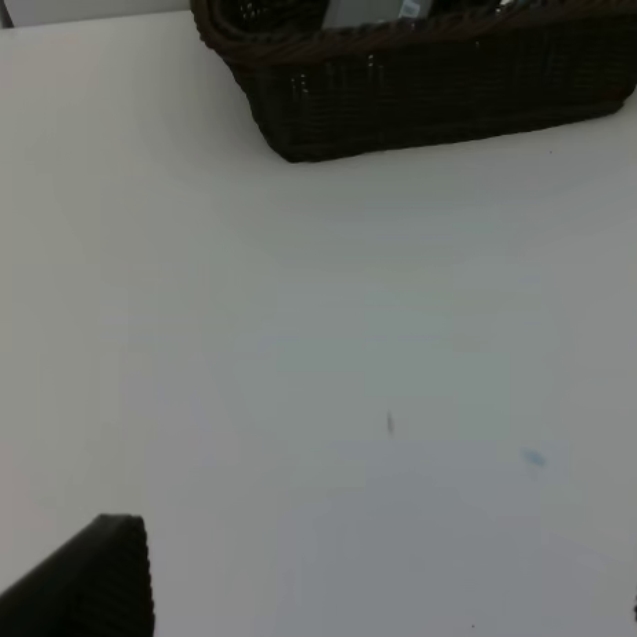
What lateral correction lines the TCP up with the dark basket at x=467, y=72?
Answer:
right 2.2 inches
In image space from the wrist cam, does the gripper go up or down toward the dark basket at x=467, y=72?
Answer:
up
how far do the fingers have to go forward to get to the dark basket at x=467, y=72
Answer:
about 16.9 inches
